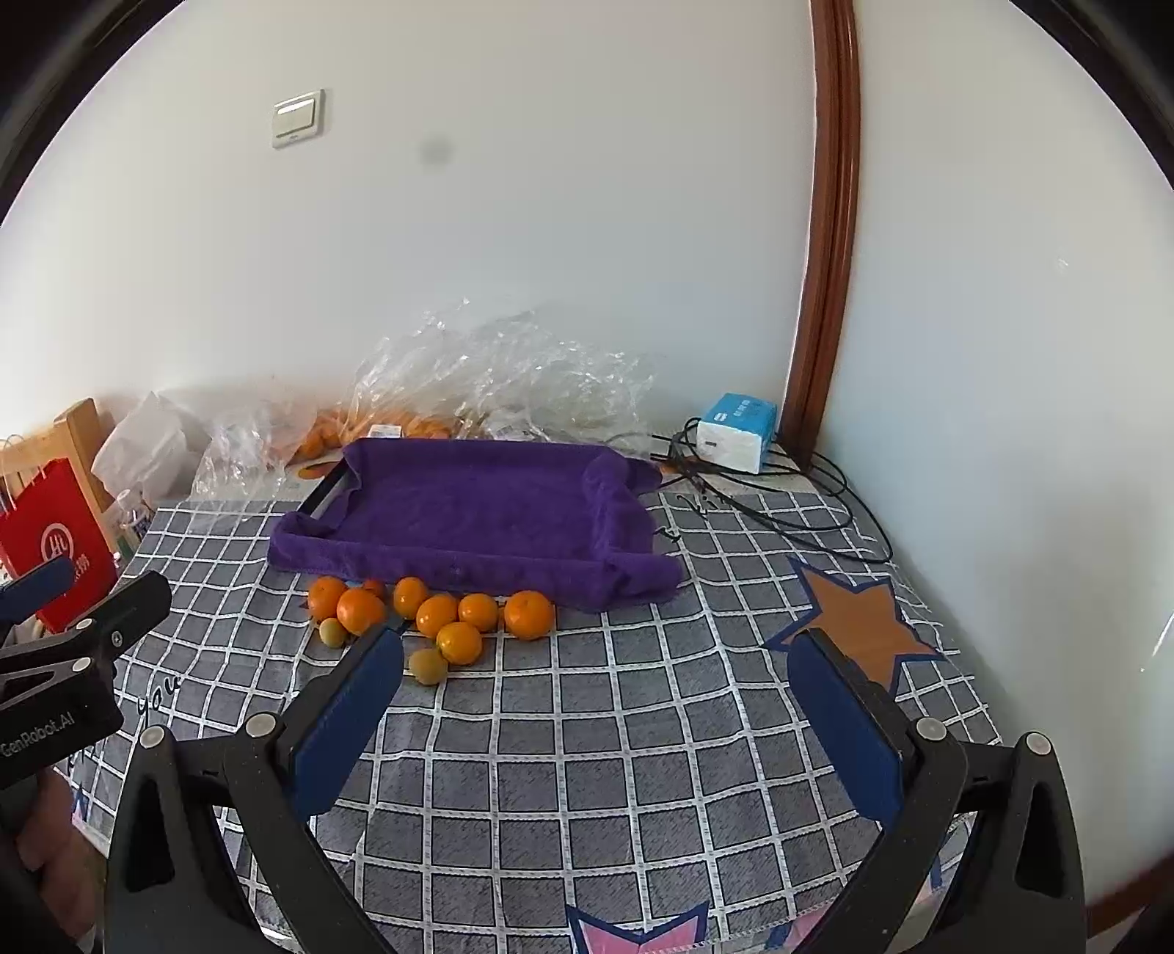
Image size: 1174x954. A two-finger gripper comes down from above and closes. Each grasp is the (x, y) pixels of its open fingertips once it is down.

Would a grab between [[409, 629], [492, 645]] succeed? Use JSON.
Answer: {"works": true}

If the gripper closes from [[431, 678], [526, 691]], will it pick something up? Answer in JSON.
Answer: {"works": false, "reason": "finger_hits_object"}

